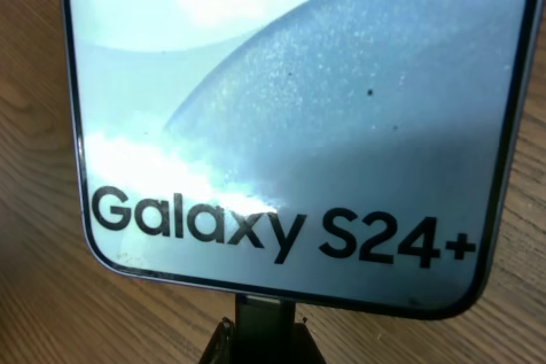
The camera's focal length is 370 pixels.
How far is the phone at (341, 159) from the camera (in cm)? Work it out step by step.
True size: about 7.1 cm
Edge pixels: (77, 159), (511, 159)
Apparent size = 511 - 77 = 434 px
Distance = focal length * true size / apparent size = 370 * 7.1 / 434 = 6.1 cm
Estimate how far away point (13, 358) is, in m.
0.278
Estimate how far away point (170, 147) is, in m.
0.063
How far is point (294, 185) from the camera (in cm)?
6.1
